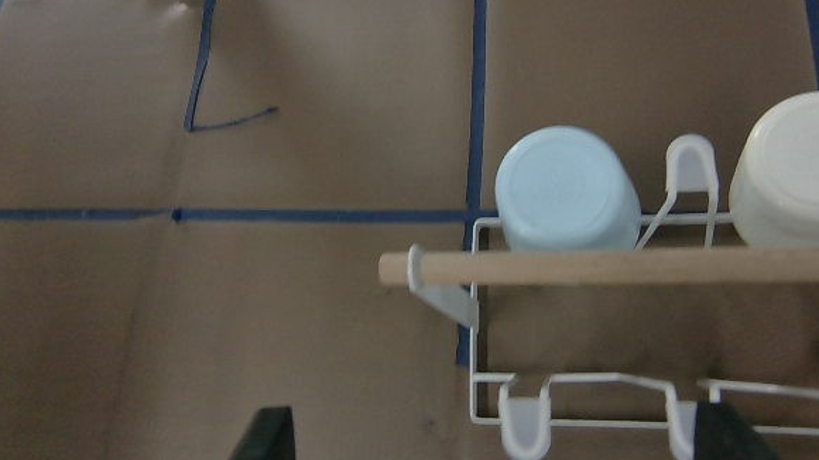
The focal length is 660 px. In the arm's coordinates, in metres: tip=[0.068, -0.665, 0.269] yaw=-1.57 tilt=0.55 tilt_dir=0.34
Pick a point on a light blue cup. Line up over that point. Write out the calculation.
Light blue cup: pixel (566, 196)
Going straight down, the gripper lands at: (537, 438)
Gap right in the image ≈ 0.022 m
Gap up in the image ≈ 0.100 m
Image right, in the arm's axes = (cos(yaw), sin(yaw)) = (cos(-1.57), sin(-1.57)) = (0.001, -1.000)
Image up, in the arm's axes = (-sin(yaw), cos(yaw)) = (1.000, 0.001)
Move = gap right · image right + gap up · image up = 0.022 · (0.001, -1.000) + 0.100 · (1.000, 0.001) = (0.100, -0.022) m
Goal = tip + move = (0.068, -0.665) + (0.100, -0.022) = (0.168, -0.687) m
Length of the move = √(0.100² + (-0.022)²) = 0.102 m
Lined up before the move (within 0.02 m)? 0.102 ≥ 0.02, so no
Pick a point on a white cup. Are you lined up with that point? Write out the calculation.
White cup: pixel (811, 186)
Going straight down, the gripper lands at: (537, 438)
Gap right in the image ≈ 0.122 m
Gap up in the image ≈ 0.094 m
Image right, in the arm's axes = (cos(yaw), sin(yaw)) = (cos(-1.57), sin(-1.57)) = (0.001, -1.000)
Image up, in the arm's axes = (-sin(yaw), cos(yaw)) = (1.000, 0.001)
Move = gap right · image right + gap up · image up = 0.122 · (0.001, -1.000) + 0.094 · (1.000, 0.001) = (0.094, -0.122) m
Goal = tip + move = (0.068, -0.665) + (0.094, -0.122) = (0.162, -0.787) m
Length of the move = √(0.094² + (-0.122)²) = 0.154 m
Lined up (within 0.02 m)? 0.154 ≥ 0.02, so no
